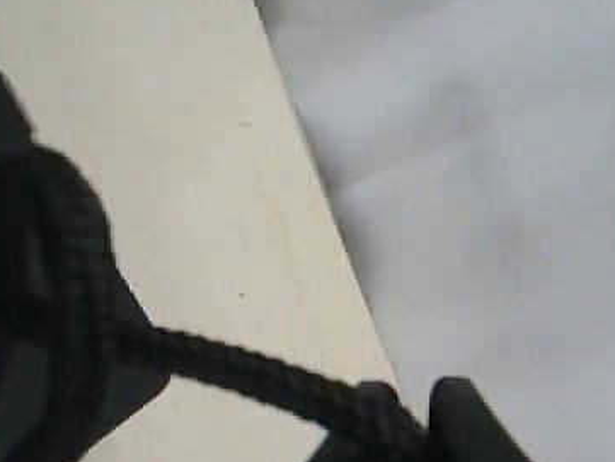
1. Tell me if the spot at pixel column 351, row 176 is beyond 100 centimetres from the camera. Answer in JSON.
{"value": false}
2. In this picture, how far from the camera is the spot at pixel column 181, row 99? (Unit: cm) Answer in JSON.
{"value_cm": 46.7}
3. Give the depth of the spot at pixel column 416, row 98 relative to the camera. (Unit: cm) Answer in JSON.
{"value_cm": 47.4}
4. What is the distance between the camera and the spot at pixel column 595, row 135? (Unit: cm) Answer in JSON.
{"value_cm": 40.6}
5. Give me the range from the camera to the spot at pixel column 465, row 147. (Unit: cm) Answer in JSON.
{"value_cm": 45.9}
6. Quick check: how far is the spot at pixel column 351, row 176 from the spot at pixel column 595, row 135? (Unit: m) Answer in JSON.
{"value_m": 0.163}
